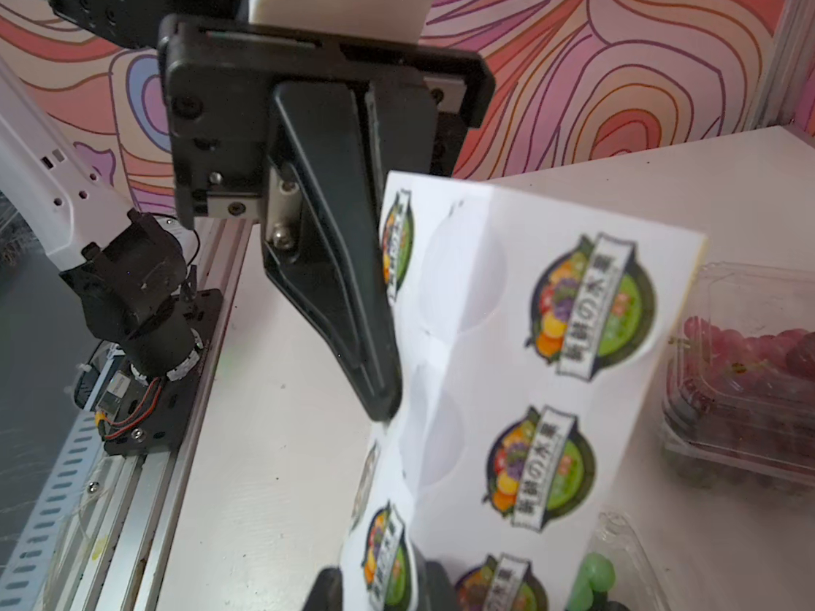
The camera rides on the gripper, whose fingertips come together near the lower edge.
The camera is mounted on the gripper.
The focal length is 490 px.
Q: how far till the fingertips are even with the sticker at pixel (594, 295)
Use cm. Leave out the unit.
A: 0.8
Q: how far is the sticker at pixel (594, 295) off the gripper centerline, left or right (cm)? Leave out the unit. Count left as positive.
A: -3.3
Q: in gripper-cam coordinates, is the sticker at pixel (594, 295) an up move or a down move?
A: up
